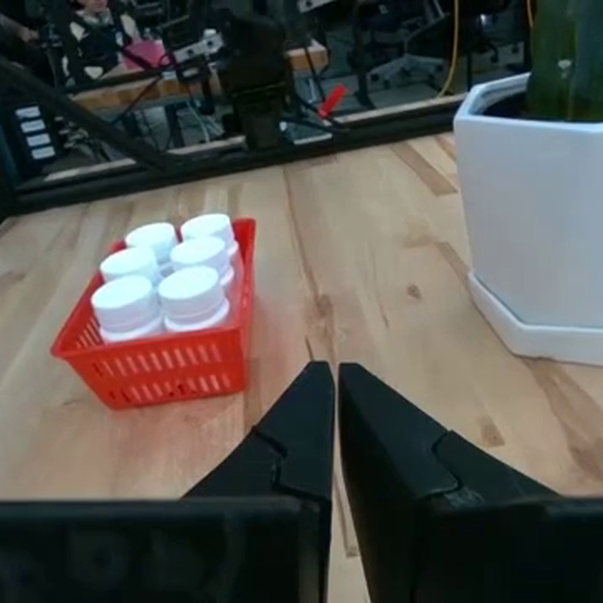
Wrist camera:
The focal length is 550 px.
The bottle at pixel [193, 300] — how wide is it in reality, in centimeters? About 3.5 centimeters
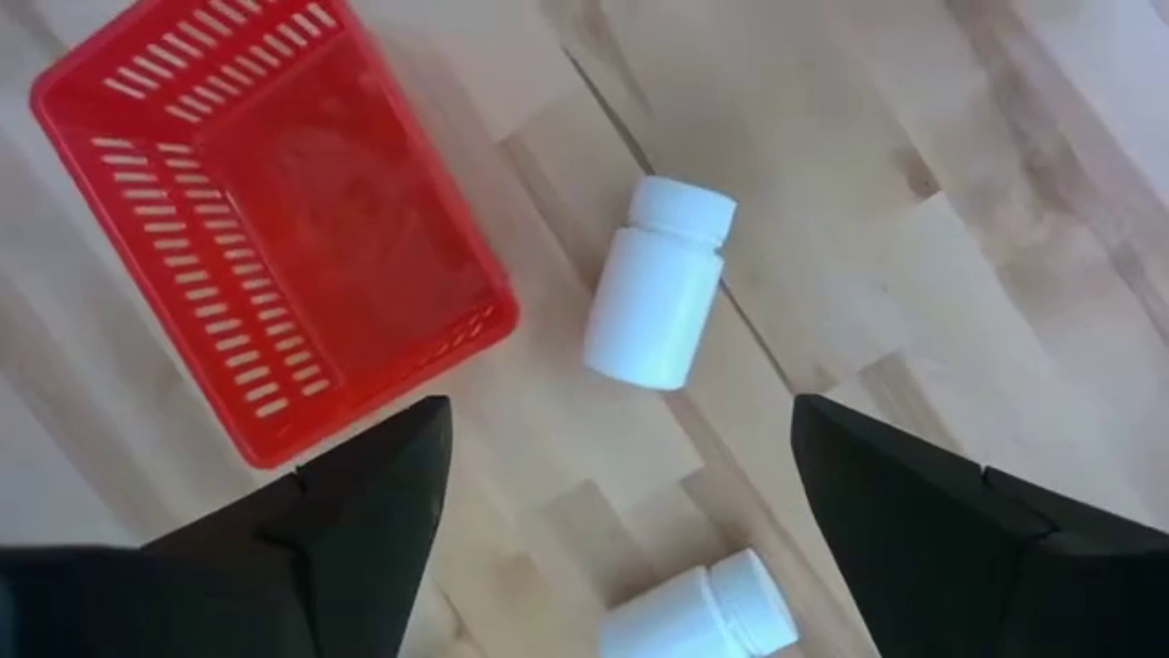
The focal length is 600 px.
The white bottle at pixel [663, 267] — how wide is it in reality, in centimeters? About 3.8 centimeters
